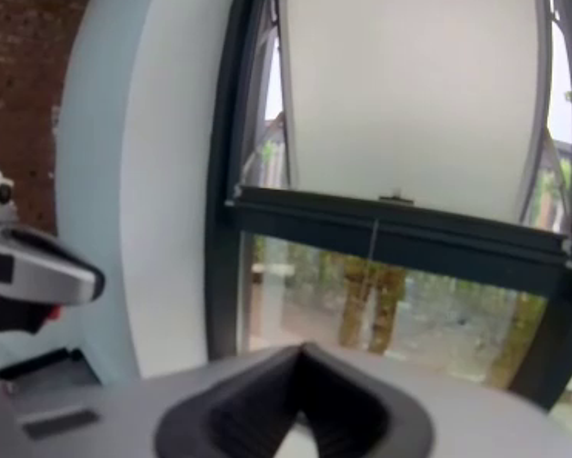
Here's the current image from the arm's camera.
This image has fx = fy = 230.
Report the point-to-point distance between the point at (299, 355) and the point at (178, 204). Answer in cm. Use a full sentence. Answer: Measured point to point, the point at (299, 355) and the point at (178, 204) are 57.4 cm apart.
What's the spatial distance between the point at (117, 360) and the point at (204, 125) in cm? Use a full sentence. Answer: From the point at (117, 360) to the point at (204, 125) it is 75.9 cm.
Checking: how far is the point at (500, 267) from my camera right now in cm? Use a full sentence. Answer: Judging by eye, the point at (500, 267) is 33.9 cm from the camera.
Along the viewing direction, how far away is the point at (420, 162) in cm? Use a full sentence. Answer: The depth of the point at (420, 162) is 64.5 cm.
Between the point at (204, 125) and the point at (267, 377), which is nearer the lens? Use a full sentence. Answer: Measured from the camera, the closer of the point at (267, 377) and the point at (204, 125) is the point at (267, 377).
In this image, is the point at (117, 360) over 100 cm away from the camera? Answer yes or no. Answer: no
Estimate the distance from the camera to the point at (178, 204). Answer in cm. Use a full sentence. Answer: In this image, the depth of the point at (178, 204) is roughly 58.0 cm.
